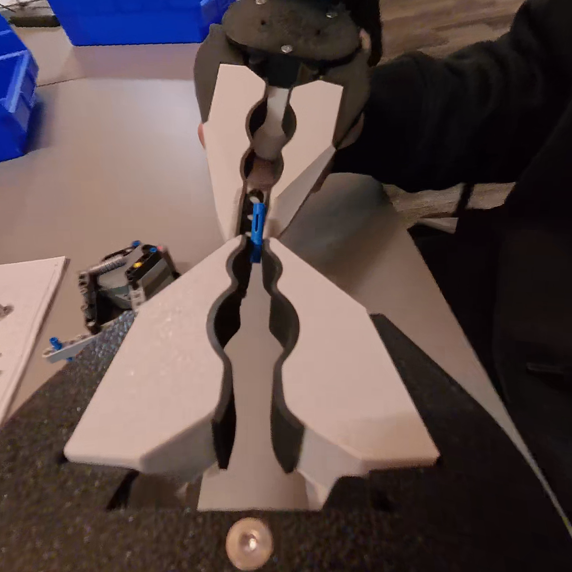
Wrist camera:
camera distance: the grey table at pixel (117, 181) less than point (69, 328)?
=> nope
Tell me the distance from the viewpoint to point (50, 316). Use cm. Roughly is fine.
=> 28 cm
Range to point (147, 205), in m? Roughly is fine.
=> 0.35 m
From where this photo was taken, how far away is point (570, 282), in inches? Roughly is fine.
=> 8 in
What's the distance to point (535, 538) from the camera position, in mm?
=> 58 mm
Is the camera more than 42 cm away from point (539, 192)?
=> nope
